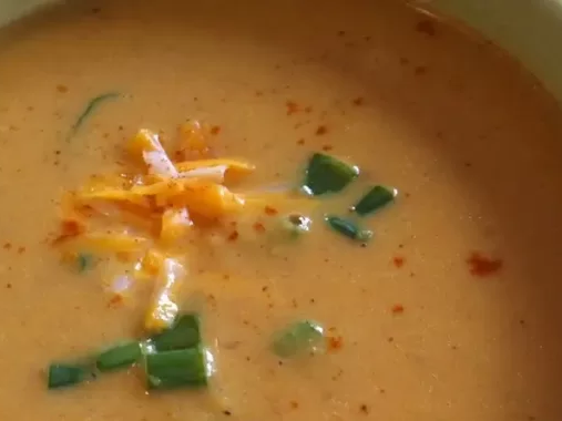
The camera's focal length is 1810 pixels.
The camera sees the point at (252,356) at a depth of 25 centimeters.
The range from the camera to the shredded cheddar cheese is 27 centimeters.
The point at (129,168) is at a depth of 28 centimeters.
The Euclidean distance from the point at (252,356) to the shredded cheddar cheese at pixel (160,213) measures 3 centimeters.
From where the picture was taken, the point at (269,386) is about 25 centimeters away.
